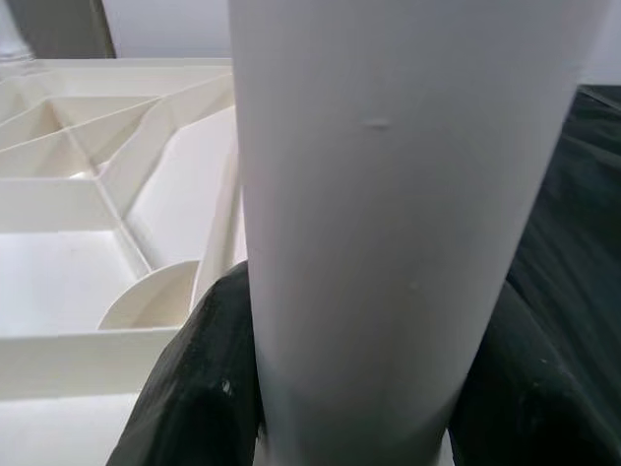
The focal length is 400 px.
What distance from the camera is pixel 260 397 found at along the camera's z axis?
0.064 m

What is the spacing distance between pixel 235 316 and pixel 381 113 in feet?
0.124

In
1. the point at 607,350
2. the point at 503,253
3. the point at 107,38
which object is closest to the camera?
the point at 503,253

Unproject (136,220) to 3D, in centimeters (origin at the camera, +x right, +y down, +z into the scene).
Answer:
(-10.0, -0.7, 22.7)

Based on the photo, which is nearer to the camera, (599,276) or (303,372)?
(303,372)

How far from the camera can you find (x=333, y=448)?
0.062m

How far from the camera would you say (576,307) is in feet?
0.584

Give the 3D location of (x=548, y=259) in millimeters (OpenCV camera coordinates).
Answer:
(124, 14, 207)

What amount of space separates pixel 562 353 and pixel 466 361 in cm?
12.7

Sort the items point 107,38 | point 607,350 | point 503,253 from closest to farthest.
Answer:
point 503,253, point 607,350, point 107,38

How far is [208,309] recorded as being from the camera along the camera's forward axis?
0.064 metres

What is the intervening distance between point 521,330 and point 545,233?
19.9 centimetres

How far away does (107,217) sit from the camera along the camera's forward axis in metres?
0.223

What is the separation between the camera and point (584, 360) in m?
0.153

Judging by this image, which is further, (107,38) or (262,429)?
(107,38)

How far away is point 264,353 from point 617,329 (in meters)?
0.175

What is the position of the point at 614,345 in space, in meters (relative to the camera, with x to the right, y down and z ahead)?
(0.122, 0.045, 0.160)

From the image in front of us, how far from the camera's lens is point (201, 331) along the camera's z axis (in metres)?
0.060

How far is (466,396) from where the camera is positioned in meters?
0.061

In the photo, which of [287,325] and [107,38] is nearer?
[287,325]

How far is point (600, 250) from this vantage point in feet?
0.705

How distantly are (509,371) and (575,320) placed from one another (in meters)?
0.146

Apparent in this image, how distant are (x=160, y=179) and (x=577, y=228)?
26.5 centimetres
